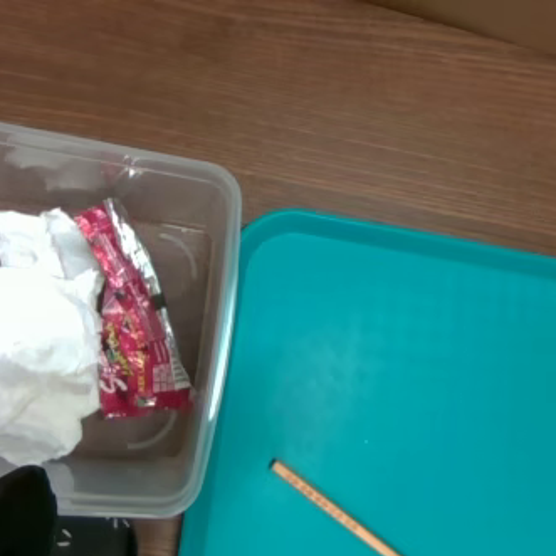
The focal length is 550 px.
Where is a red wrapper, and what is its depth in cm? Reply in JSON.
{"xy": [141, 372], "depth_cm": 35.0}
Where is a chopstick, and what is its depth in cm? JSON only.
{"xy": [279, 469], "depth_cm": 37.3}
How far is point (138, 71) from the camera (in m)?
0.40
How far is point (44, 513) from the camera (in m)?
0.09
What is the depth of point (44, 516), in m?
0.09
